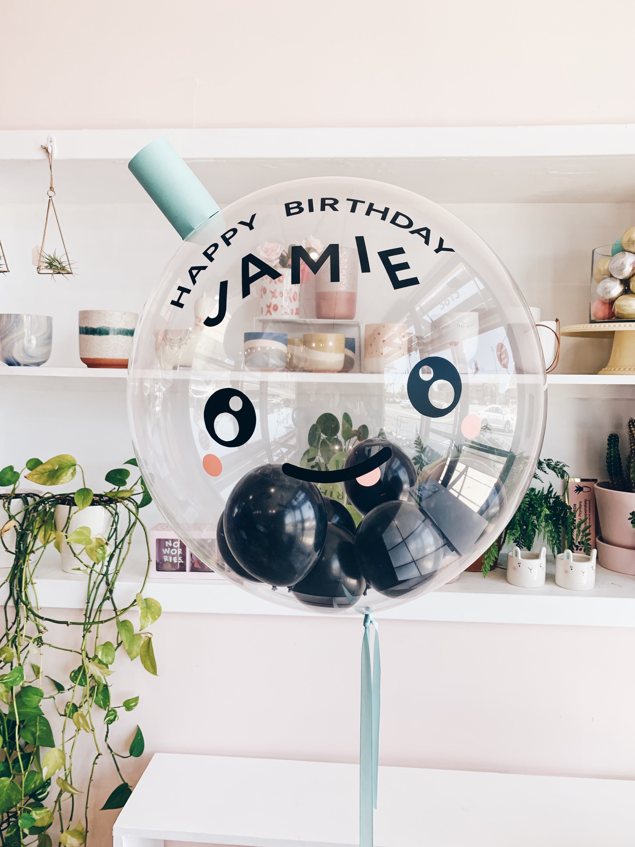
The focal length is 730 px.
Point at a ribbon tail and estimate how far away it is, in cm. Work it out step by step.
Position in the image: (376, 715)
Edges: (374, 808), (376, 625)
Size in the image = √((376 − 374)² + (808 − 625)²) = 183 px
Real size ≈ 21.0 cm
Depth = focal length × real size / size in the image = 730 × 21.0 / 183 = 83.8 cm
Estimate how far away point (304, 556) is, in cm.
68.3
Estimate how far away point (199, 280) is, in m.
0.720
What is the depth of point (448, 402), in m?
0.683
